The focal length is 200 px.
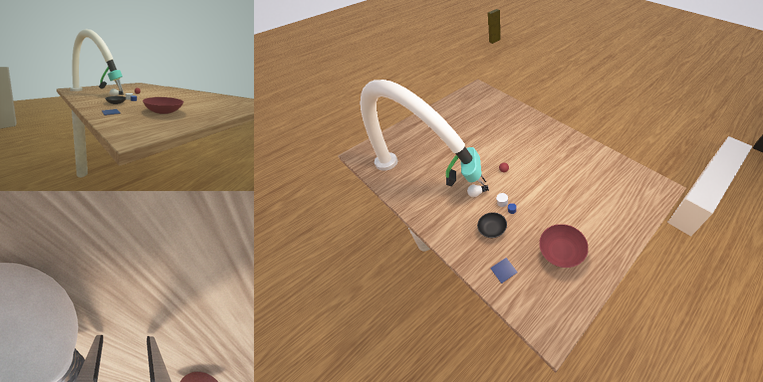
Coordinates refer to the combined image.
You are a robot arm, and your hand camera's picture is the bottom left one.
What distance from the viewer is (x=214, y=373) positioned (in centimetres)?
18.6

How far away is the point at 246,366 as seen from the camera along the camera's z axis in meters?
0.17

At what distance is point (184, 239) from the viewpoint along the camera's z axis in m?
0.07

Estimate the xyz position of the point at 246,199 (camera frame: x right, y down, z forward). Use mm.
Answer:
(33, -24, 57)

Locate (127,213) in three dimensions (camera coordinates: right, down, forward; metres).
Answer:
(0.000, -0.022, 0.061)

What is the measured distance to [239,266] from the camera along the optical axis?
0.08 meters

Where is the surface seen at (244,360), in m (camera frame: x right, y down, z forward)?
(0.092, 0.057, 0.156)

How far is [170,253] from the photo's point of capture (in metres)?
0.07

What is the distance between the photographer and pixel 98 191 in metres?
0.06

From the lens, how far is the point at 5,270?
2.38 inches

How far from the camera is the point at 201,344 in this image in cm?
13.5

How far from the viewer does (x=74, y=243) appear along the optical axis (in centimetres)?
7.1
